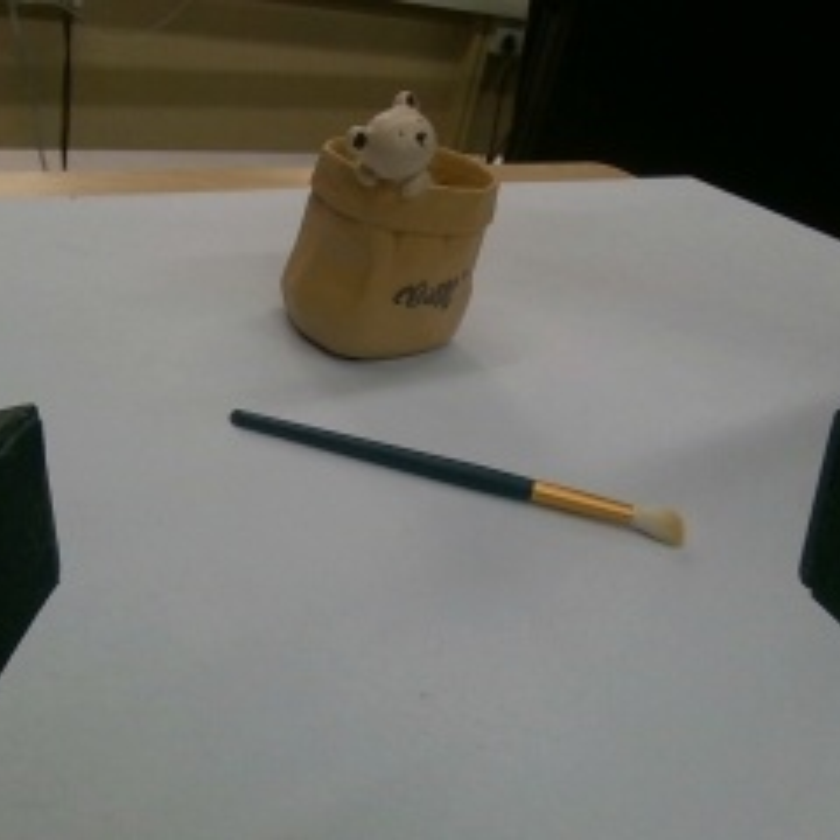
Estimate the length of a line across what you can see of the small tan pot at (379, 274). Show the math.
Physical size ≈ 7.4 cm
Opposite edges: (303, 228), (472, 274)
Apparent size = sqrt((472 - 303)^2 + (274 - 228)^2) = 175 px
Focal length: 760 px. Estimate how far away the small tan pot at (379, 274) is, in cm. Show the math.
Distance from the camera = focal length * physical size / apparent size = 760 * 7.4 / 175 = 32.1 cm
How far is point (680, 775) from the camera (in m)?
0.187
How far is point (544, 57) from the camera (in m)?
1.673
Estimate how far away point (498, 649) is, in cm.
20.9
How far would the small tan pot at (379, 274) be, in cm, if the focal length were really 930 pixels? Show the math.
Distance from the camera = focal length * physical size / apparent size = 930 * 7.4 / 175 = 39.3 cm
